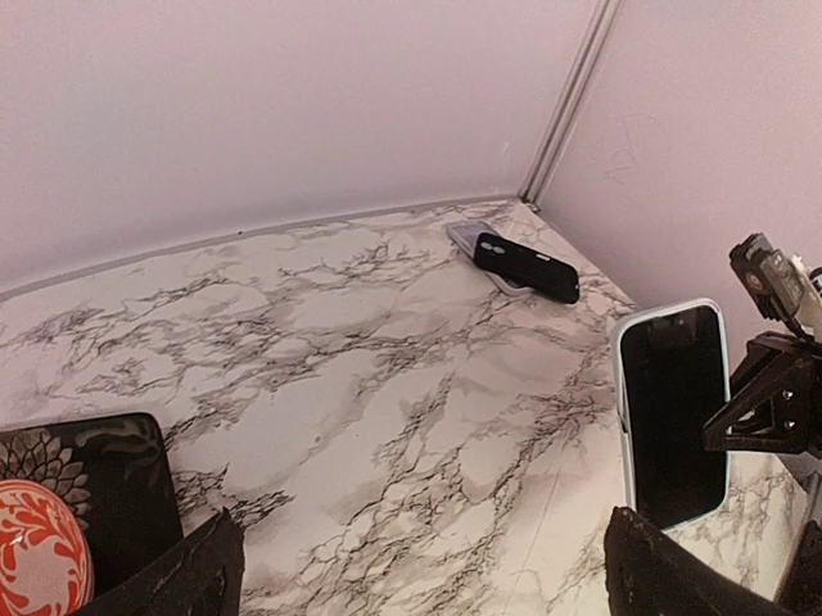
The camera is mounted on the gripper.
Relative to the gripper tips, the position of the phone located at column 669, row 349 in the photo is higher.
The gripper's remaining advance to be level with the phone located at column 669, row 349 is 5.3 inches.
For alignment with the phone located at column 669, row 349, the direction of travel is right.
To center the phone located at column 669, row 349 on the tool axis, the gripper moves 5.7 inches to the right and 0.9 inches down.
